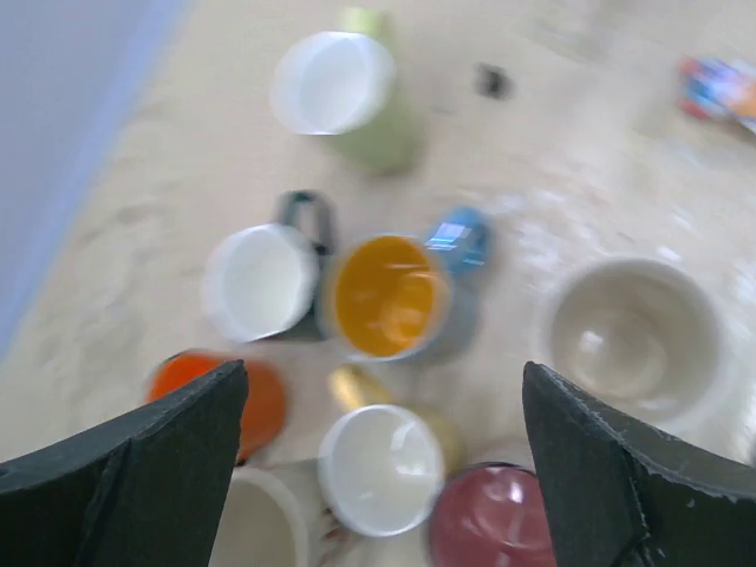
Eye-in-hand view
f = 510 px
Question: How far past the fingertips, in the pointing direction, is the yellow handle at pixel <357, 389>? Roughly is fine.
Answer: 99 mm

Question: Which direction and how far sideways to align the fingertips with the yellow handle at pixel <357, 389>? Roughly is fine.
Answer: 29 mm to the left

Question: Is the orange mug at pixel <262, 419> further left than the gripper is? Reply YES or NO.
Answer: YES

Question: Suppose you drive the end effector forward by 200 mm. Would you still come up short of the orange mug at pixel <262, 419>? Reply YES or NO.
Answer: NO

